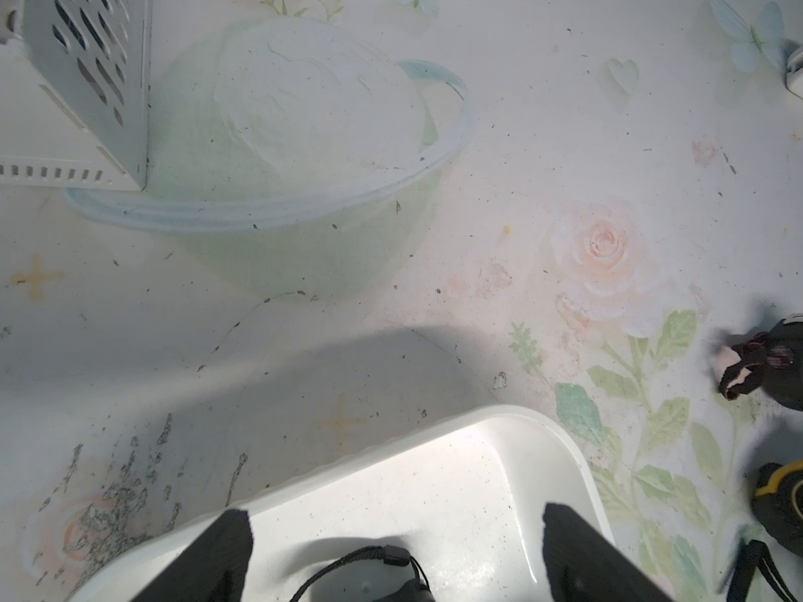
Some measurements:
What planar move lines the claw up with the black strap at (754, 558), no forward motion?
right by 280 mm; down by 187 mm
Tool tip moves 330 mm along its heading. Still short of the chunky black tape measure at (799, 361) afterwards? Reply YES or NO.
NO
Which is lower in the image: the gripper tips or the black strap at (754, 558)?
the black strap at (754, 558)
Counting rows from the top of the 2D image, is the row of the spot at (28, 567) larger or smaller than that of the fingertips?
larger
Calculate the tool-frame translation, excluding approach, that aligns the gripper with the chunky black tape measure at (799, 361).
right by 303 mm; down by 54 mm
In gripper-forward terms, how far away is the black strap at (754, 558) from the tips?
95 mm
